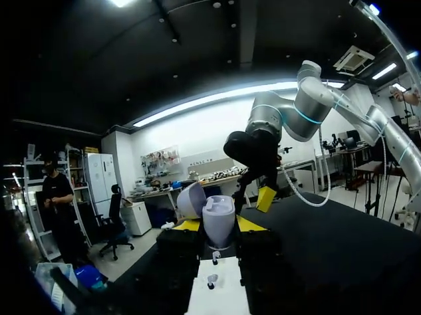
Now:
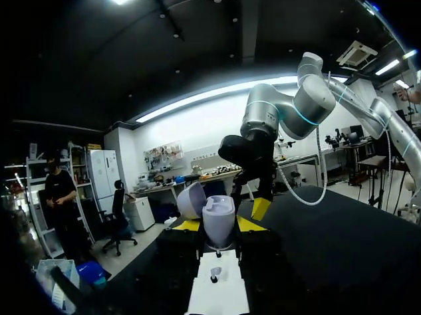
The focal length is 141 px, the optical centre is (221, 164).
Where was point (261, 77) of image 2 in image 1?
[260, 82]
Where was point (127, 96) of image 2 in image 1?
[125, 99]
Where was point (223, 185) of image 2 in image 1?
[220, 190]
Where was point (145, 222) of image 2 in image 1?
[142, 227]
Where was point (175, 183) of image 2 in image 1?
[171, 189]
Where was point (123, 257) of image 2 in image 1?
[120, 261]
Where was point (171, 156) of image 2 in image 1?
[168, 161]
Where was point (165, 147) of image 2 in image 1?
[162, 152]
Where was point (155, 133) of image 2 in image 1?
[153, 137]
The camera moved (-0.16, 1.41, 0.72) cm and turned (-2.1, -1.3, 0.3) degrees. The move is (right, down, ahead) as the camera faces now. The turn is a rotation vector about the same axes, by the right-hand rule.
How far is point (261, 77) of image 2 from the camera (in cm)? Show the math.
Match in image 1: (260, 82)
Lens distortion: too large to triangulate
Estimated depth ≈ 253.4 cm
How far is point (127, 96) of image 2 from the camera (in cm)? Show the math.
Match in image 1: (125, 99)
Lens distortion: too large to triangulate
Estimated depth ≈ 282.9 cm
